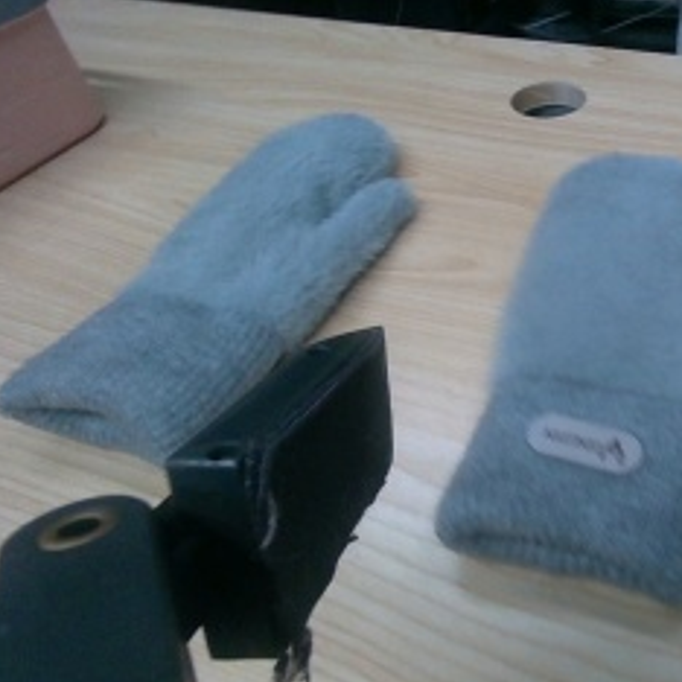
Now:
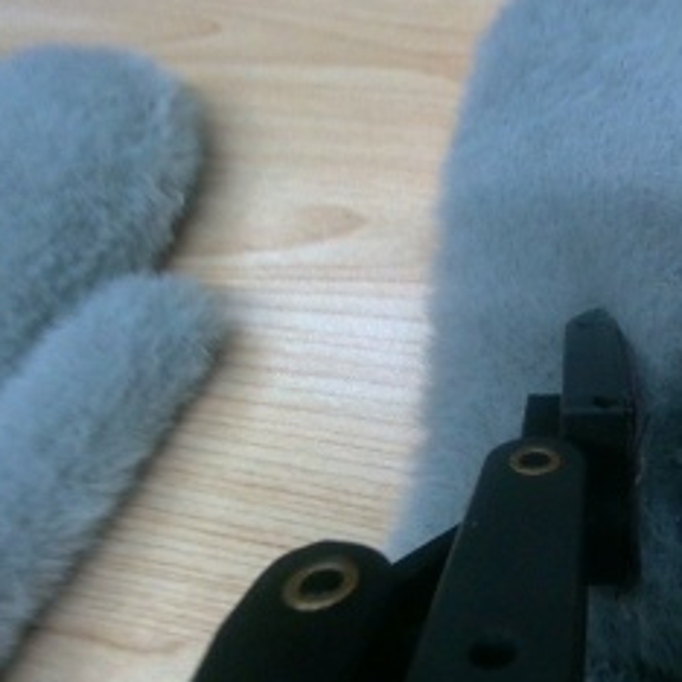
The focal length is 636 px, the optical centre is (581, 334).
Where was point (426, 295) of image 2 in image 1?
[504, 299]
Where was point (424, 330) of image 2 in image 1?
[500, 312]
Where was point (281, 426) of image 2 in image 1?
[426, 342]
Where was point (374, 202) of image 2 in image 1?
[484, 258]
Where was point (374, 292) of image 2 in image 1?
[479, 295]
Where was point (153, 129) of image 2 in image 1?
[388, 211]
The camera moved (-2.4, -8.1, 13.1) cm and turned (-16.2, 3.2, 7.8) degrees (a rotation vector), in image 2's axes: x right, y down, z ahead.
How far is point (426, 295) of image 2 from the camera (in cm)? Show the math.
Same point in image 1: (504, 299)
Lens distortion: small
Corrected for the turn = (504, 299) rotated by (16.2, -3.2, -7.8) degrees = (445, 124)
Disparity in y = 124 − 295 = -171 px
Pixels from centre = 124 − 334 = -210 px
Depth = (focal length × move down − pixels from centre × move ahead) ÷ disparity = (636 × (-8.1) − (-210) × 13.1) ÷ (-171) = (-5151.6 − (-2751)) ÷ (-171) = -2400.6 ÷ (-171) = 14.0 cm
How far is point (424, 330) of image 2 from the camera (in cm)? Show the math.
Same point in image 1: (500, 312)
Lens distortion: small
Corrected for the turn = (500, 312) rotated by (16.2, -3.2, -7.8) degrees = (443, 139)
Disparity in y = 139 − 330 = -191 px
Pixels from centre = 139 − 334 = -195 px
Depth = (focal length × move down − pixels from centre × move ahead) ÷ disparity = (636 × (-8.1) − (-195) × 13.1) ÷ (-191) = (-5151.6 − (-2554.5)) ÷ (-191) = -2597.1 ÷ (-191) = 13.6 cm
